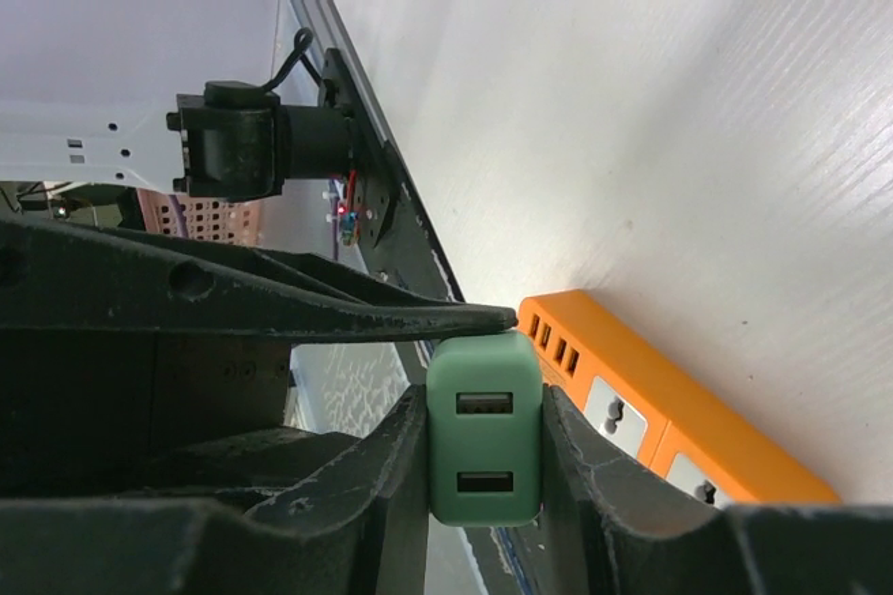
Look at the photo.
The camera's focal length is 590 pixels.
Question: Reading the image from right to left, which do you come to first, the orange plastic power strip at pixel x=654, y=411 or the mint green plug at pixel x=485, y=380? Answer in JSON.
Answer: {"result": "the orange plastic power strip"}

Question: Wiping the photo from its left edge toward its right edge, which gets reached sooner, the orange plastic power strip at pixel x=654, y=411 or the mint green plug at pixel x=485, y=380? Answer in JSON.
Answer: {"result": "the mint green plug"}

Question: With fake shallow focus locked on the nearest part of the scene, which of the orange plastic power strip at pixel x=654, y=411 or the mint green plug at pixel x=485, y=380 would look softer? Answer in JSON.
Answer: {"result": "the orange plastic power strip"}

